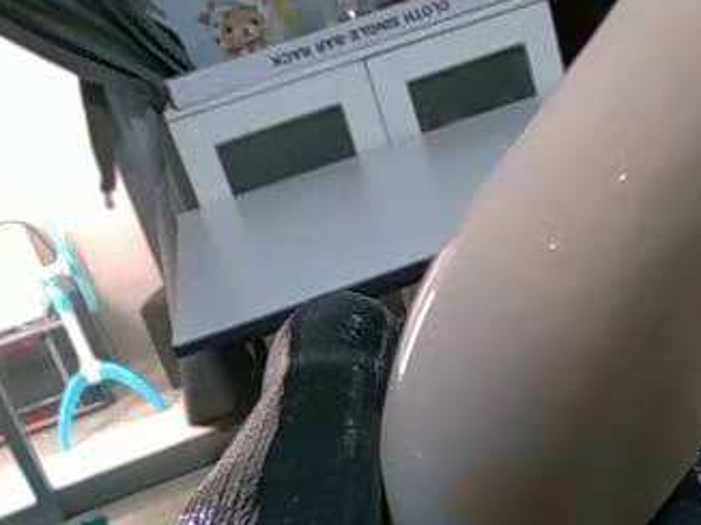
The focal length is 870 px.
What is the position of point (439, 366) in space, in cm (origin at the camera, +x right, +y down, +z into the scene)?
(0.6, 0.7, 6.0)

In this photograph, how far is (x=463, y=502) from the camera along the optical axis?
0.059 meters

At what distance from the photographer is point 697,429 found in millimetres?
58

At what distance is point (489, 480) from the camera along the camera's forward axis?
0.058 m

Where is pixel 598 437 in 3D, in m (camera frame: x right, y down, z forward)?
(0.016, 0.012, 0.056)

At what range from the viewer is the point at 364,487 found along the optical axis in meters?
0.062

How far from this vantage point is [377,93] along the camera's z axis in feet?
4.599

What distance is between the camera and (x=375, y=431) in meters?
0.067

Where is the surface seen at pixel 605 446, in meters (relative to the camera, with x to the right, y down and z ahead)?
(0.017, 0.012, 0.057)

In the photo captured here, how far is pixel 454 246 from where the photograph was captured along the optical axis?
2.46 inches

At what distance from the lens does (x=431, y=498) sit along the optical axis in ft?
0.198

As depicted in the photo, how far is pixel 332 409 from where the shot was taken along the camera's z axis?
68 mm
